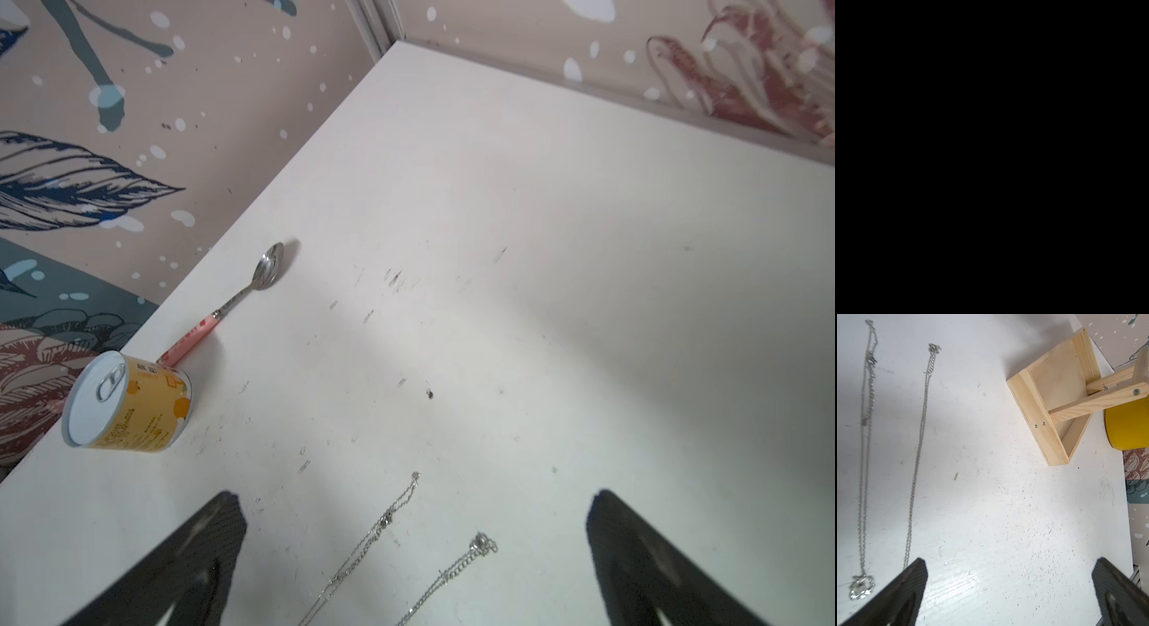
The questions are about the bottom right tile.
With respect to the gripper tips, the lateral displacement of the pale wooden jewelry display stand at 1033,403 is 3 centimetres right.
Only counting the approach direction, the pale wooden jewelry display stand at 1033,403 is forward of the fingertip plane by 20 centimetres.
